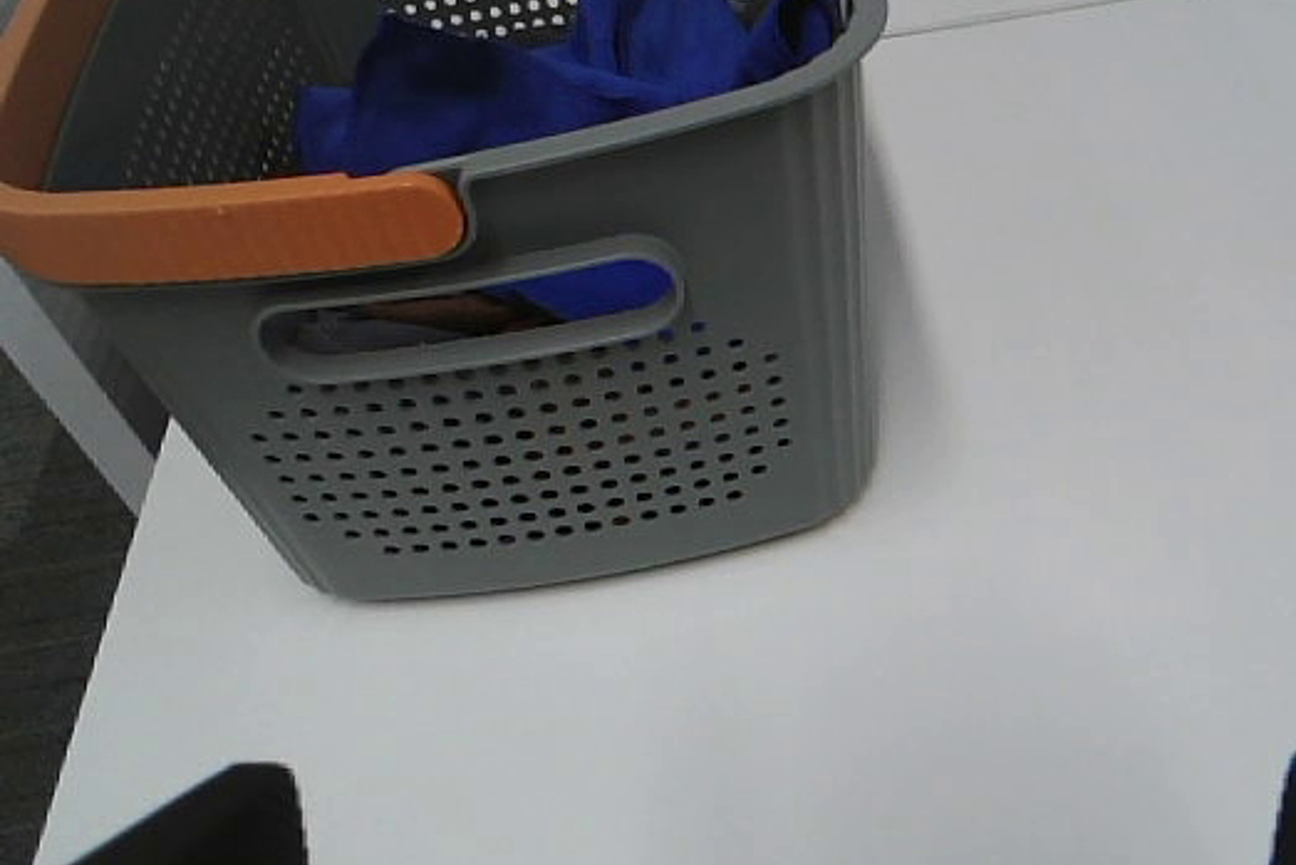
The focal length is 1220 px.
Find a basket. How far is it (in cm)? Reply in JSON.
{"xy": [697, 422], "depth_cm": 40.2}
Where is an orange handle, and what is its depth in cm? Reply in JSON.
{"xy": [293, 224], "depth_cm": 31.2}
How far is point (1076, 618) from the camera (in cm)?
43.1
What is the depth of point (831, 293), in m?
0.379
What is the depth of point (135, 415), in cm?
58.4
